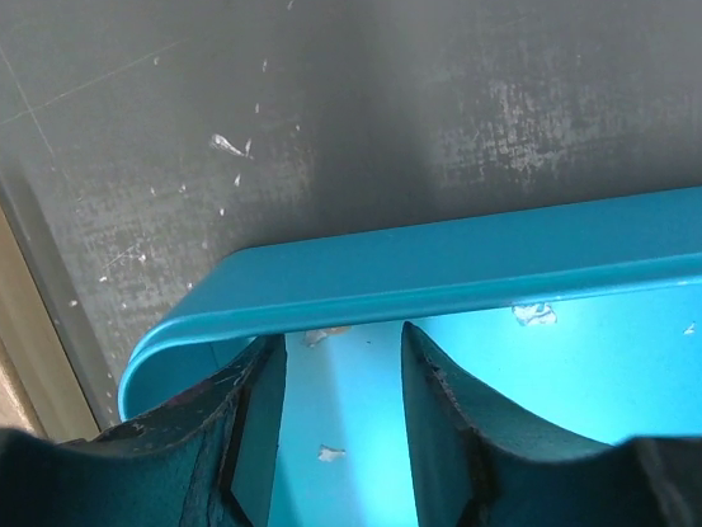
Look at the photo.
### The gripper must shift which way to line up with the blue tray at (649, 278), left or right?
right

